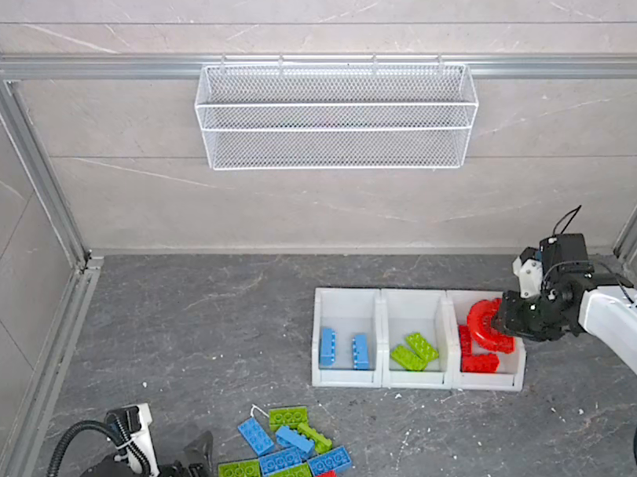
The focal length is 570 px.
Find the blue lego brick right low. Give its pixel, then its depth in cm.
(361, 352), 103.1 cm
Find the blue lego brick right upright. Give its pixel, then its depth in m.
(328, 336), 1.051 m
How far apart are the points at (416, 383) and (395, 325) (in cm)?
15.4
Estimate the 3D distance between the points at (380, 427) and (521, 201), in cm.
56.7
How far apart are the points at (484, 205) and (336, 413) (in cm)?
53.7
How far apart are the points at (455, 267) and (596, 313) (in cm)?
52.9
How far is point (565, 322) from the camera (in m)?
0.815
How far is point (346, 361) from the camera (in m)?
1.052
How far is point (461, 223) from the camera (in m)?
1.217
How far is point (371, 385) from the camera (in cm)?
98.6
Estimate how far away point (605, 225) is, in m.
1.224
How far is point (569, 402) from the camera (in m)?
1.011
